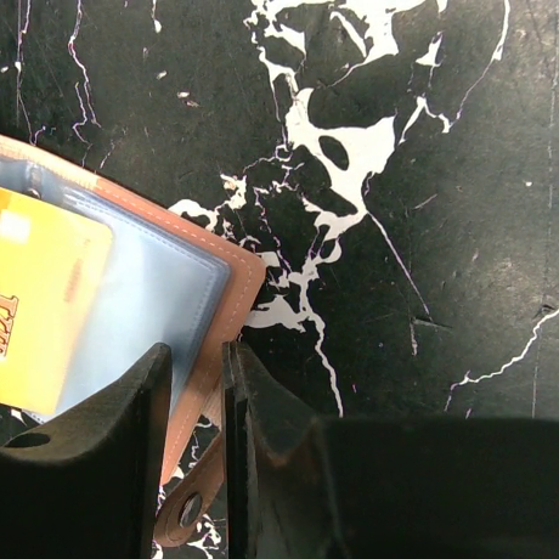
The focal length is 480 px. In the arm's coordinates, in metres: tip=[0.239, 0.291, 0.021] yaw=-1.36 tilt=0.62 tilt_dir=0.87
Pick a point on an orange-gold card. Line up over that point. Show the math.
Orange-gold card: pixel (4, 351)
Going straight down, the gripper lands at: (198, 347)
Gap right in the image ≈ -0.068 m
Gap up in the image ≈ -0.010 m
Image right, in the arm's axes = (cos(yaw), sin(yaw)) = (cos(-1.36), sin(-1.36)) = (0.209, -0.978)
Image up, in the arm's axes = (-sin(yaw), cos(yaw)) = (0.978, 0.209)
Move = gap right · image right + gap up · image up = -0.068 · (0.209, -0.978) + (-0.010) · (0.978, 0.209) = (-0.024, 0.064) m
New position = tip + move = (0.239, 0.291) + (-0.024, 0.064) = (0.215, 0.355) m
Distance to move = √((-0.024)² + 0.064²) = 0.068 m
Already lined up (within 0.02 m)? 0.068 ≥ 0.02, so no
